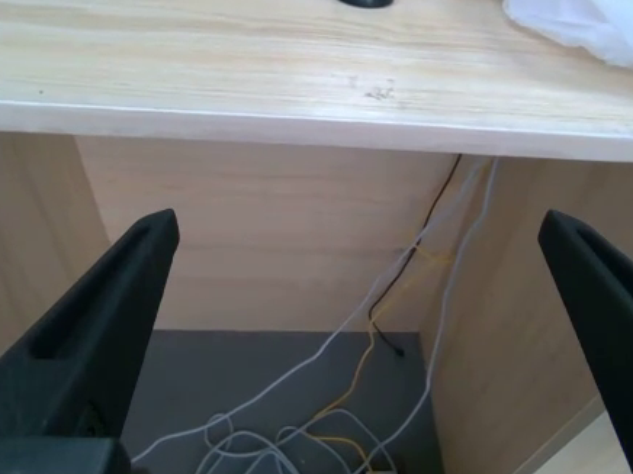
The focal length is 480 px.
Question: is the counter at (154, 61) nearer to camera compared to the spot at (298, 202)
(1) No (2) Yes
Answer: 2

